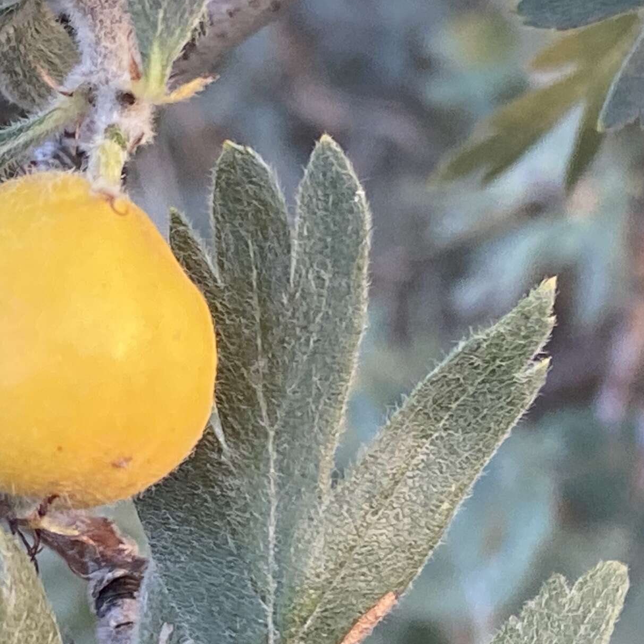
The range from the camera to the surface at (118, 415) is 7.3 centimetres.
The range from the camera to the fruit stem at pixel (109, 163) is 7.7 centimetres.
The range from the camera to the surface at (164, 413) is 7.4 centimetres.
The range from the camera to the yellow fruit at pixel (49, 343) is 7.2 centimetres.
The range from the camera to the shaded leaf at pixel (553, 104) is 12.5 centimetres.
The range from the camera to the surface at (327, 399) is 8.4 centimetres.
